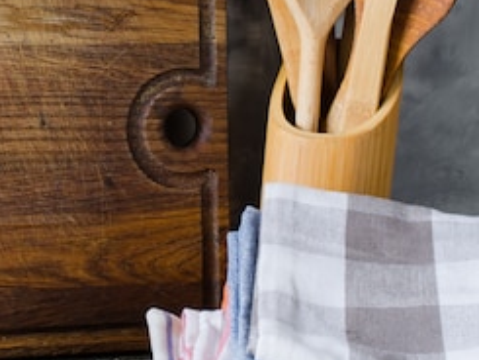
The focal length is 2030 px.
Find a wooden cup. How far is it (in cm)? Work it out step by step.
Pixel: (333, 151)
Opposite edges: (264, 147), (395, 147)
Size in pixels = 395 - 264 = 131 px
Physical size ≈ 7.7 cm
Distance = focal length * physical size / size in pixels = 2030 * 7.7 / 131 = 119.3 cm
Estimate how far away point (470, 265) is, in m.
1.076
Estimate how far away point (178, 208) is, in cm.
123.7
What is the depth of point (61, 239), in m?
1.225
